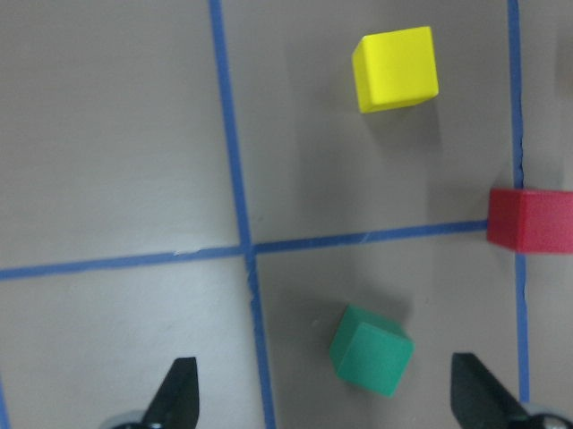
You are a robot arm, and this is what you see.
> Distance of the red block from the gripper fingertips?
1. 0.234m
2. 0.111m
1. 0.234m
